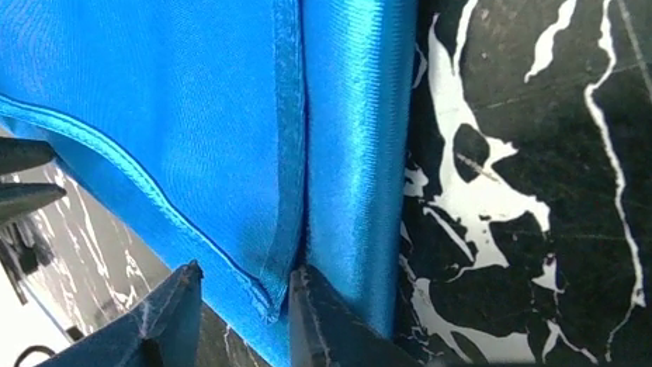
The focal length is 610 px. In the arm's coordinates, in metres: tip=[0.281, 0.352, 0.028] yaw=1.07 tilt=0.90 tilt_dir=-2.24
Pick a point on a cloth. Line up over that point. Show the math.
Cloth: at (125, 14)
Where the gripper would land: (261, 267)
Offset right in the picture ≈ -0.059 m
Offset up in the picture ≈ 0.045 m
Picture right, in the arm's axes = (cos(yaw), sin(yaw)) = (cos(1.07), sin(1.07)) = (0.480, 0.877)
Picture up, in the arm's axes = (-sin(yaw), cos(yaw)) = (-0.877, 0.480)
Move = offset right × picture right + offset up × picture up = -0.059 × (0.480, 0.877) + 0.045 × (-0.877, 0.480) = (-0.068, -0.030) m
New position = tip + move = (0.281, 0.352) + (-0.068, -0.030) = (0.213, 0.322) m
Length of the move = √((-0.068)² + (-0.030)²) = 0.074 m
Lined up before moving (within 0.02 m)? 0.074 ≥ 0.02, so no
